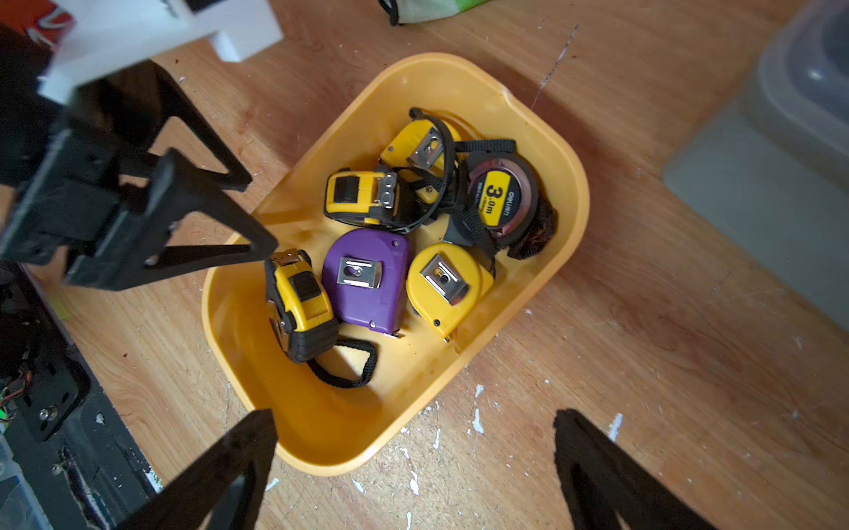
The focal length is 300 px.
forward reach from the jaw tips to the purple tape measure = 5.0 in
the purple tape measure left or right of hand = left
